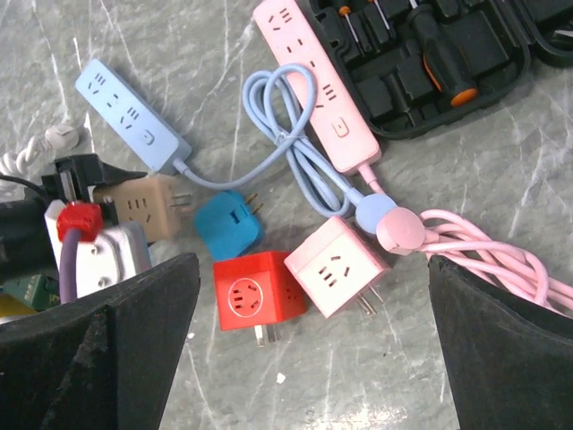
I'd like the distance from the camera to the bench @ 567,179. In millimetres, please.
297 millimetres
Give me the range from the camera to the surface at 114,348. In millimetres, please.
96 millimetres
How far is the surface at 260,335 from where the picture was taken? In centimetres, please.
35.3 centimetres
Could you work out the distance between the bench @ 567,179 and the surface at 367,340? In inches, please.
8.6 inches
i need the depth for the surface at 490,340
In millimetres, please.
87 millimetres
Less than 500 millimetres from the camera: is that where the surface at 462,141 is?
yes
